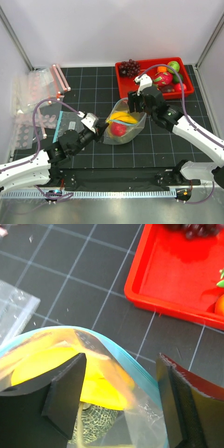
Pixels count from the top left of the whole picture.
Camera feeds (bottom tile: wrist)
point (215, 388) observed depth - 0.076 m
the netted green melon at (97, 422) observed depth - 0.337 m
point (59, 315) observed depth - 0.406 m
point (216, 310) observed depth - 0.339 m
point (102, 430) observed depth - 0.342 m
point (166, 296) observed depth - 0.384 m
